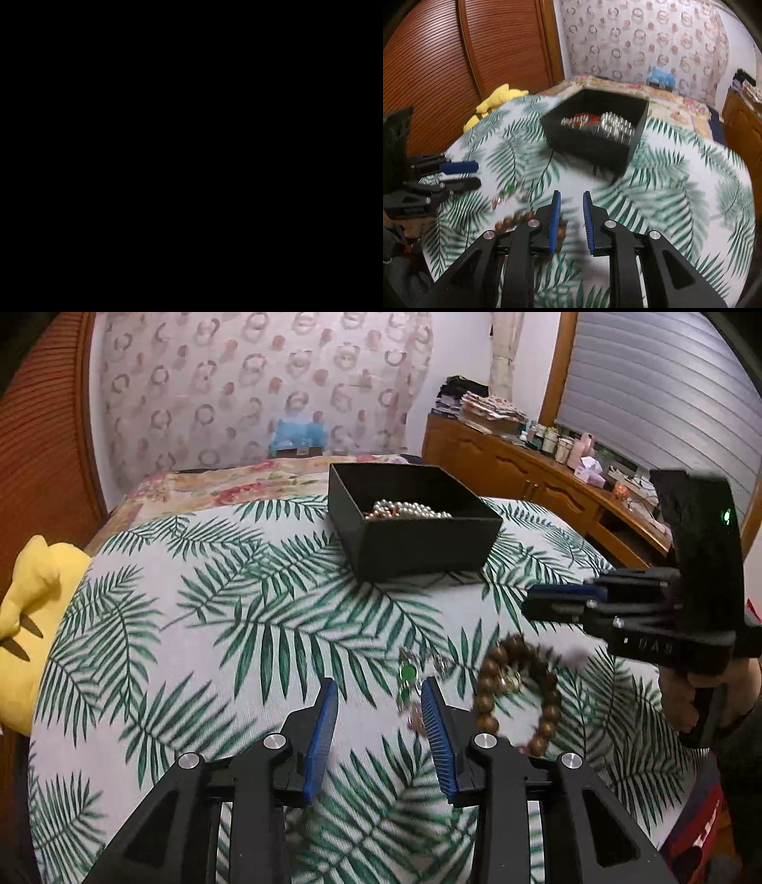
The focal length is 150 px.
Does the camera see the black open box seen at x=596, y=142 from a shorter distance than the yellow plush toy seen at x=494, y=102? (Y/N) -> Y
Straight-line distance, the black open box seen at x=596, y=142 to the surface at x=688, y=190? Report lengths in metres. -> The surface at x=688, y=190 lies at a distance from the black open box seen at x=596, y=142 of about 0.142 meters.
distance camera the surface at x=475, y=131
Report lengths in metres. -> The camera depth at the surface at x=475, y=131 is 0.333 meters.
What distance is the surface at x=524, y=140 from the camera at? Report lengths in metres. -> Looking through the camera, the surface at x=524, y=140 is about 0.262 meters away.
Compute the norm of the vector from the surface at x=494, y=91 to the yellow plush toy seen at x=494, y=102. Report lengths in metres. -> A straight line from the surface at x=494, y=91 to the yellow plush toy seen at x=494, y=102 would be 0.066 meters long.
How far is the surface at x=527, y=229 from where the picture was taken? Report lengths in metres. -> The image puts the surface at x=527, y=229 at a depth of 0.071 meters.
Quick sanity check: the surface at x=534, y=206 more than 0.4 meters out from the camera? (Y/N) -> N
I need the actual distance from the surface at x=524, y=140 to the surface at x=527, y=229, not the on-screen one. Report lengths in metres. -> The segment joining the surface at x=524, y=140 and the surface at x=527, y=229 has a length of 0.216 meters.
